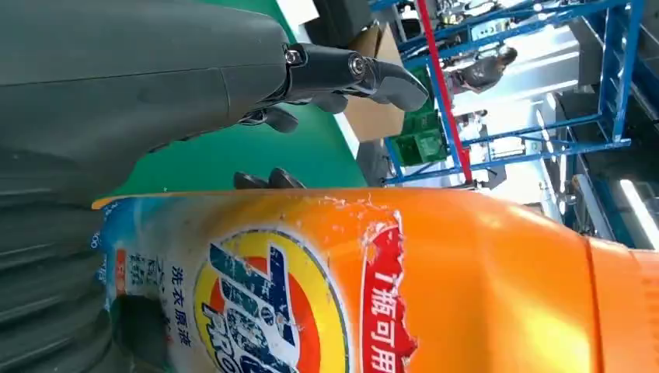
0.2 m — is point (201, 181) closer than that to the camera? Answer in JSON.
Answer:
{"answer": false}
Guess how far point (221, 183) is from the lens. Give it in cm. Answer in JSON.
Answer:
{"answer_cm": 46.6}
